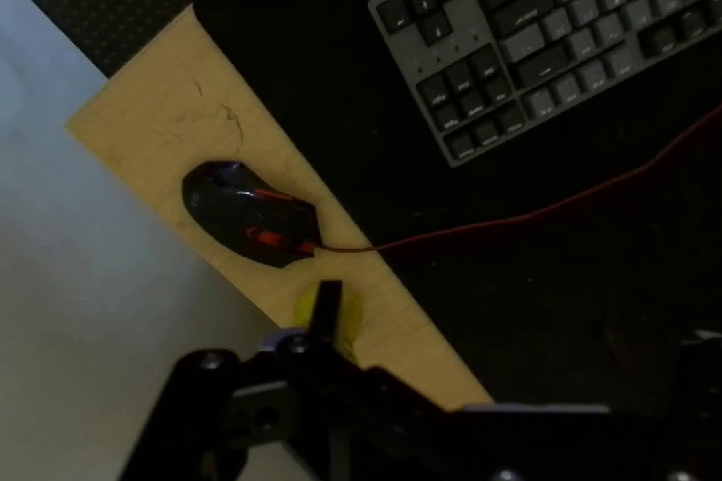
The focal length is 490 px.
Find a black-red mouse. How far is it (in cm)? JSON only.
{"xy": [259, 221], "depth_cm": 37.9}
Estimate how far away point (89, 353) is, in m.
0.680
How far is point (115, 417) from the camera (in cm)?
67.2
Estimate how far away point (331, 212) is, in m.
0.415
